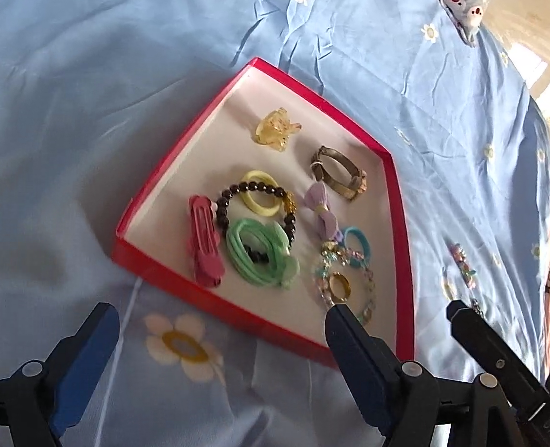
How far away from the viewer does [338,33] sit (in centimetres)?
48.2

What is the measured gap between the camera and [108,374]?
3.91 inches

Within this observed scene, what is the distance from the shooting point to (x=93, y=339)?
75mm

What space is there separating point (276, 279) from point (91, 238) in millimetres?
110

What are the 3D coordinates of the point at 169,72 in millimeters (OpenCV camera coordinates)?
(-101, -153, 260)

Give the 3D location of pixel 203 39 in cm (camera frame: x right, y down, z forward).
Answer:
(-9.4, -27.3, 37.5)

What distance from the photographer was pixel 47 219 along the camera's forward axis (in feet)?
0.396

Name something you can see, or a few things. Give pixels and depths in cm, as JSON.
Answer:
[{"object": "bed", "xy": [42, 126], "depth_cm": 16.7}]

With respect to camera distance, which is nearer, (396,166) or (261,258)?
(261,258)

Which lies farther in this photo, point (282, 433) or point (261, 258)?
point (261, 258)

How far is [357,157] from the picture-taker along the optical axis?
35.9cm

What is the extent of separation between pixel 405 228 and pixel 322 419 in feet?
0.635

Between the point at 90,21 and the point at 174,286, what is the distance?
0.362m

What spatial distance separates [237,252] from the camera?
0.580 ft

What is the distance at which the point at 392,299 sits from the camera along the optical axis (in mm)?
240

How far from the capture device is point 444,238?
391mm

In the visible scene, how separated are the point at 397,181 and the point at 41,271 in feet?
1.126
